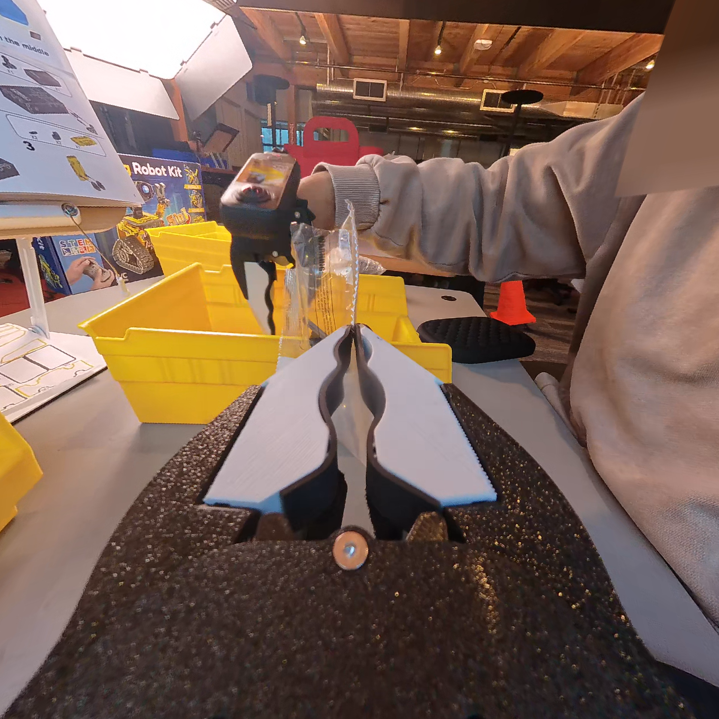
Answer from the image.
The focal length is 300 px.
> Estimate the real-world distance between the orange cone @ (x=512, y=303) and the grey table @ (x=101, y=447). Answer in cm. A rough figure will do. Return JSON.
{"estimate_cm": 262}
> Estimate the real-world distance between the spot at pixel (x=280, y=285) and the wooden plank ceiling @ (x=486, y=42). Answer in cm. A rough figure will do. Return JSON.
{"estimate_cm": 619}
> Estimate the real-world distance between the spot at pixel (x=245, y=400) and the spot at pixel (x=576, y=553). Answer in cm. A rough figure will do. Return JSON.
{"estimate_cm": 8}
> Estimate the real-world distance between the spot at pixel (x=223, y=52) and the spot at pixel (x=519, y=345). Answer in cm. A rough figure will do. Return JSON.
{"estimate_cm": 70}
> Estimate the real-world distance between the spot at pixel (x=413, y=284) and the spot at pixel (x=444, y=14). Answer in cm. A rough figure will do. Return JSON.
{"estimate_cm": 350}
> How far does the camera sit from the grey table @ (x=101, y=447)? Answer in cm. A rough figure will do. Return JSON.
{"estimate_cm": 25}
> Range to the wooden plank ceiling @ (x=486, y=42)? Answer in cm. A rough figure will do. Return JSON.
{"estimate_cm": 430}
